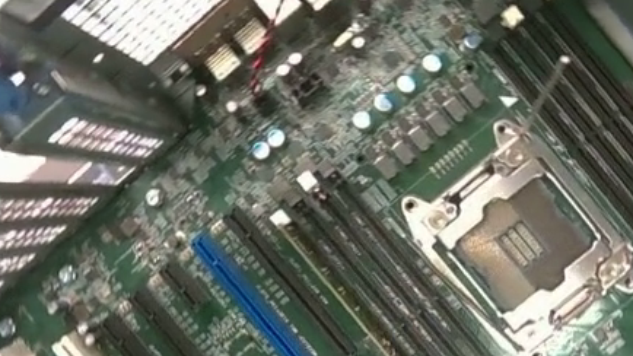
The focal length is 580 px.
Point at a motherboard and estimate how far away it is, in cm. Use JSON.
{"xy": [454, 212], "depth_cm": 27.0}
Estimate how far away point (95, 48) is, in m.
0.200
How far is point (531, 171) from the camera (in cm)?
26.4
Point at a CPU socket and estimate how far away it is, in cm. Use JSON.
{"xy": [521, 241], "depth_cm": 27.0}
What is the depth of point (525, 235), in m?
0.270
